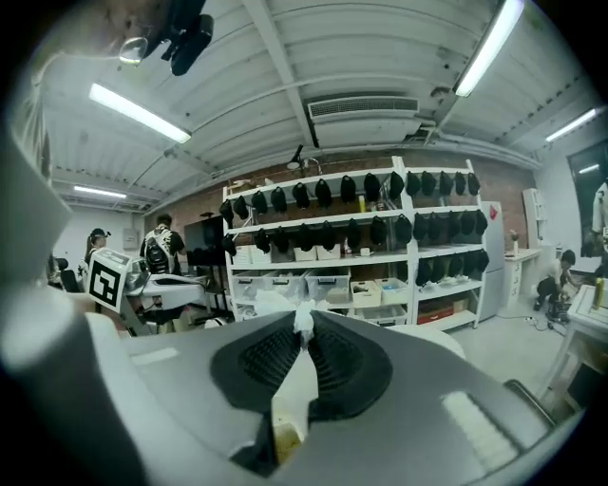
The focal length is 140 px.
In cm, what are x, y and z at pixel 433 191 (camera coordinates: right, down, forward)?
(122.2, -49.0, 108.0)

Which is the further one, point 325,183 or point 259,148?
point 259,148

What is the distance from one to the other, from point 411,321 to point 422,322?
27.9cm

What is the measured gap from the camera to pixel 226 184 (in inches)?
92.44

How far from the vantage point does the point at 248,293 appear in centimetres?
153.0

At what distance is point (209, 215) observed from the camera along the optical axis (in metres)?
2.012

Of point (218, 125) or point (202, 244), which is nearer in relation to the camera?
point (218, 125)

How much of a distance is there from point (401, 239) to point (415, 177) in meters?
0.619

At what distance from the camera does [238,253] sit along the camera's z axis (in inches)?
61.51

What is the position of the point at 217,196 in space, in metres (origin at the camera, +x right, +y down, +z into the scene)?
(-1.722, -0.870, 2.392)

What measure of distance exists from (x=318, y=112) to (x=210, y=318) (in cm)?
338.8

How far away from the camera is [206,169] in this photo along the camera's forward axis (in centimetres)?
221.6

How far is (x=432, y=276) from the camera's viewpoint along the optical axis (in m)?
1.076

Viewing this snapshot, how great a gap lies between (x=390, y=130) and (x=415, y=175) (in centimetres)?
80.7

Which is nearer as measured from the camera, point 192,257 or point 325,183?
point 325,183

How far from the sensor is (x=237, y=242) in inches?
86.78

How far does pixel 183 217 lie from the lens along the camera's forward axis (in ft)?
8.643

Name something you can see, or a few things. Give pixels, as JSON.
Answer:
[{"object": "crumpled white paper tissue", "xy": [304, 321]}]
